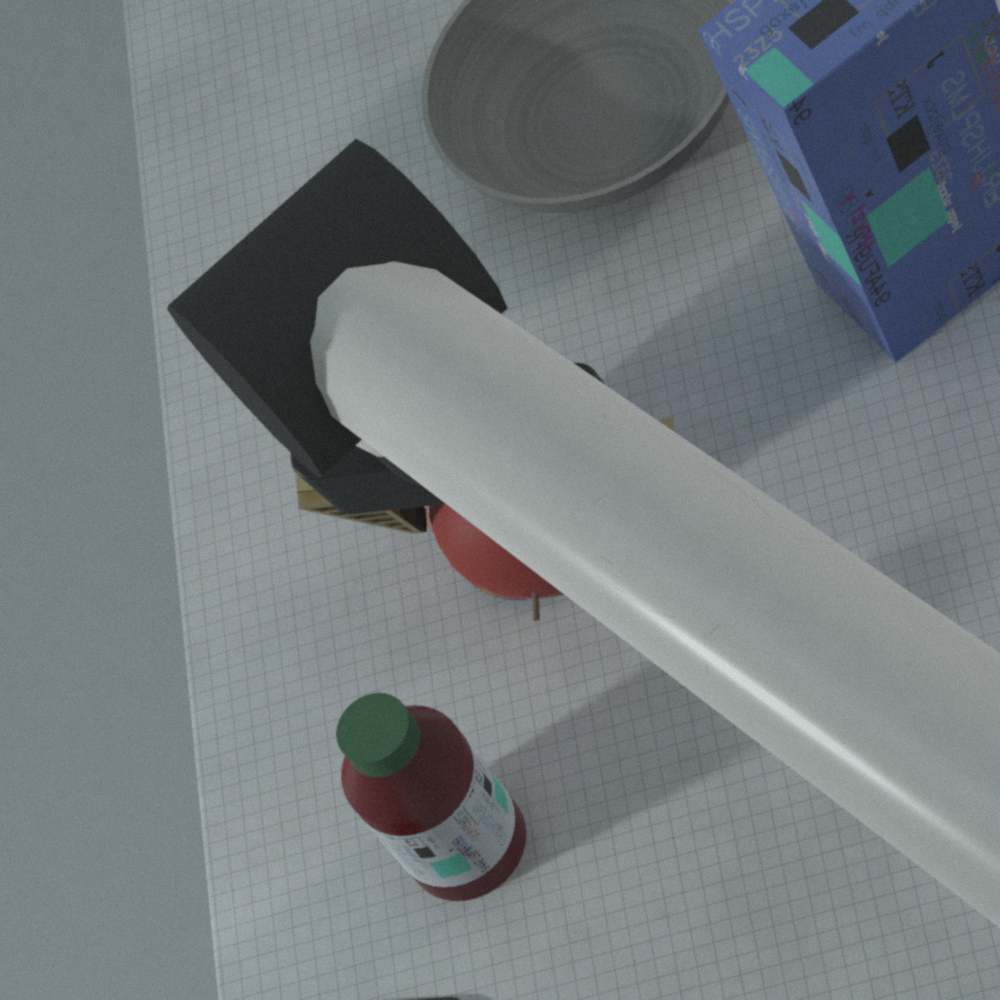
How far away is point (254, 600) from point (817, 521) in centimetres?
25.5

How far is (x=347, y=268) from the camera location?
100.2cm

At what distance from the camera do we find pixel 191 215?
1.62 meters

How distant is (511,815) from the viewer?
137.1 centimetres

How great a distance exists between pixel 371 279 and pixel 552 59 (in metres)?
0.61

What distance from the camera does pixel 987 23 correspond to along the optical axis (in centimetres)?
132.7

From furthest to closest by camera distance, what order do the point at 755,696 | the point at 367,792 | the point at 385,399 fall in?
1. the point at 367,792
2. the point at 385,399
3. the point at 755,696

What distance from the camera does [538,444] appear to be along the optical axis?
92.1cm

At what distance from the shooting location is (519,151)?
1.56 meters

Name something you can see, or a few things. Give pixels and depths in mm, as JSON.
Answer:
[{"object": "bowl", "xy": [571, 97], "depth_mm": 1570}]

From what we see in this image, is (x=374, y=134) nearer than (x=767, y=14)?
No

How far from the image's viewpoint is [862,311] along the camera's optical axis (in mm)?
1427

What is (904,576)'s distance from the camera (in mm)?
1388

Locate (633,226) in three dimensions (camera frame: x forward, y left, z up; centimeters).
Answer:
(152.5, -6.0, 12.3)

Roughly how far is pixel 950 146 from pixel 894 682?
585 millimetres

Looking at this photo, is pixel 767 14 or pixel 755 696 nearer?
pixel 755 696

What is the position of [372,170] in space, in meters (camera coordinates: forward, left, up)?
(1.012, 0.038, 0.098)

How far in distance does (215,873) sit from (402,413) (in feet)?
1.66
